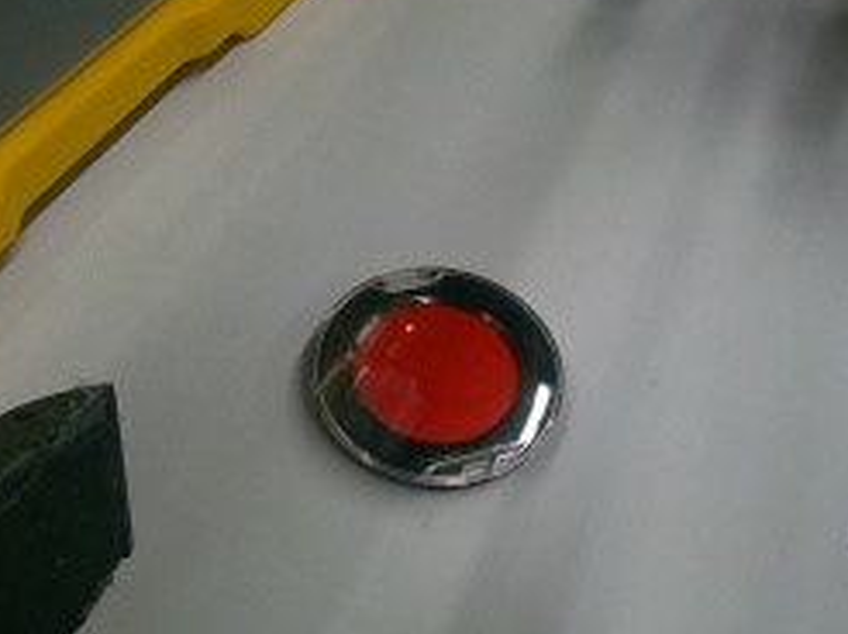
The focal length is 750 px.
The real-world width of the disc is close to 6.3 cm.
